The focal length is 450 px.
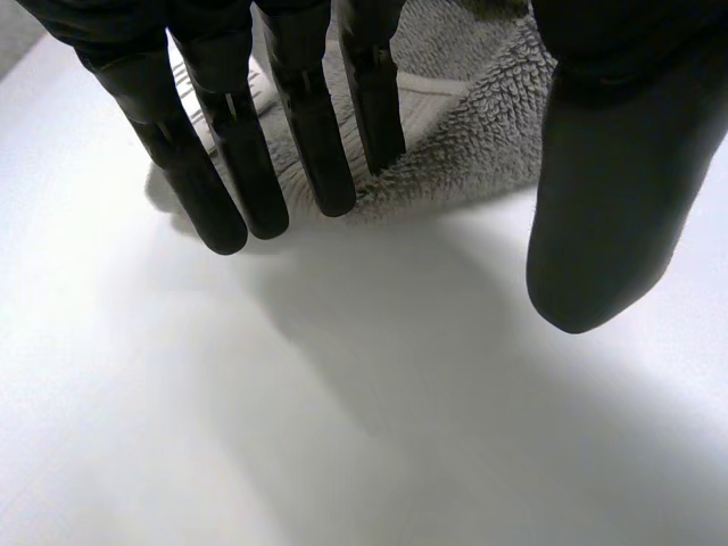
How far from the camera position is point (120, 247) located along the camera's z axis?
1.130 ft

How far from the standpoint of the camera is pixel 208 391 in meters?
0.287

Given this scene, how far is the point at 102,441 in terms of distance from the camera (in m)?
0.291

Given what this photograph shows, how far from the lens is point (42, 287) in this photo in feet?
1.138

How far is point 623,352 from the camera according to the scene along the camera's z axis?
24.5 cm

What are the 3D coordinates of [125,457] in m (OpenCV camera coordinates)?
(-0.153, 0.116, 0.283)

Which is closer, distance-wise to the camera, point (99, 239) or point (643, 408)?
point (643, 408)

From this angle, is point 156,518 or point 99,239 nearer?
point 156,518

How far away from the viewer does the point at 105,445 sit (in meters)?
0.289

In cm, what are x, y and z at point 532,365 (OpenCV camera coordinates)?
(9.5, 5.0, 25.2)

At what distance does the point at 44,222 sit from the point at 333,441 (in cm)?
31.3

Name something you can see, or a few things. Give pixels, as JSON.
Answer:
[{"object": "towel", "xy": [456, 149]}]

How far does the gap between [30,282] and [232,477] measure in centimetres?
23.7

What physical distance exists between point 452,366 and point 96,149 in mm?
366

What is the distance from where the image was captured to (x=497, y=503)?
0.229m

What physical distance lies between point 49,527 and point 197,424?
0.109 meters

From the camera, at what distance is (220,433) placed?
0.275 m

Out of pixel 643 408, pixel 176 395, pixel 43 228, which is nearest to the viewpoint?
pixel 643 408
